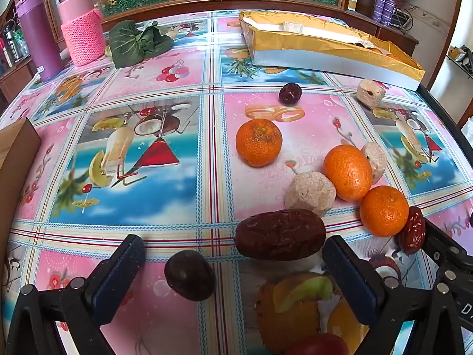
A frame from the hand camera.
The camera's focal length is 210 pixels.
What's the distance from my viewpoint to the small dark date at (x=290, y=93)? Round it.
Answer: 0.18 m.
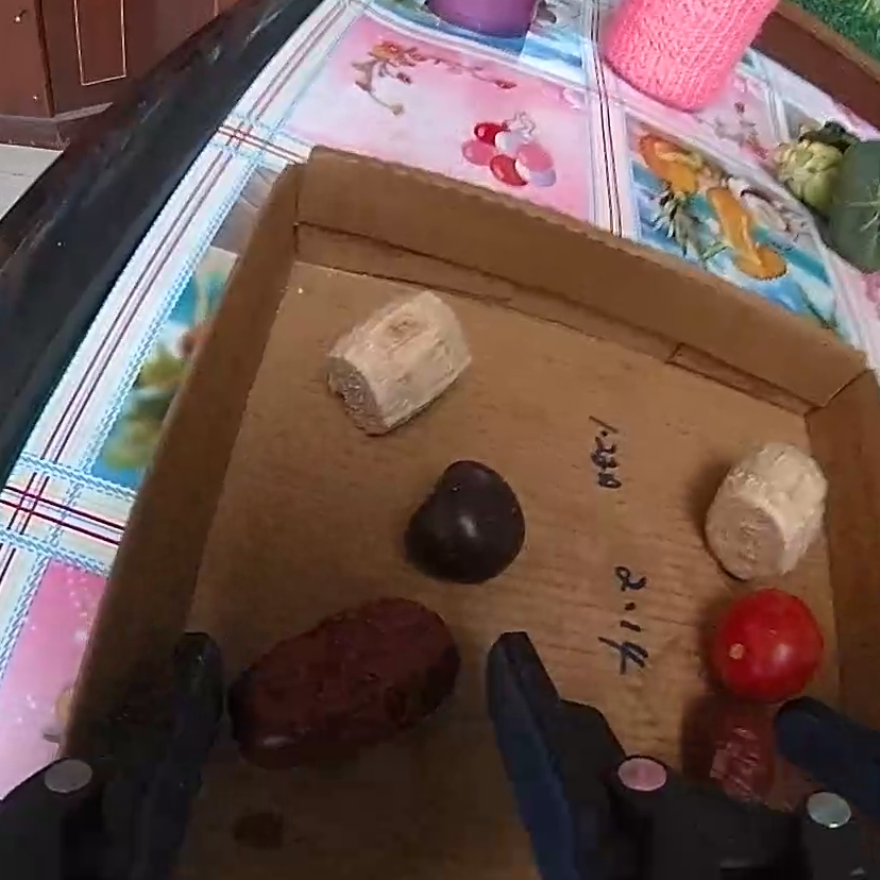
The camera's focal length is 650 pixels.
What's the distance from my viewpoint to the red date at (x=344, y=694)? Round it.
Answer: 0.11 m.
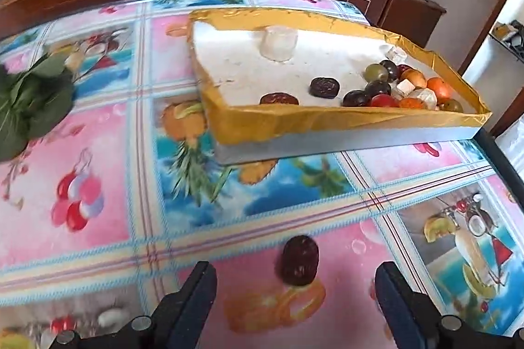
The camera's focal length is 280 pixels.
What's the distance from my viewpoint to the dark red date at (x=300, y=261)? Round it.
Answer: 0.14 m.
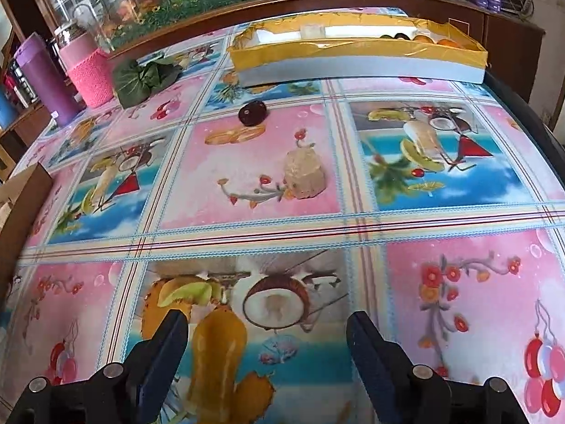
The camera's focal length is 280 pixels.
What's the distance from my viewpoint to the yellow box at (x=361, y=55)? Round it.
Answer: 0.23 m.
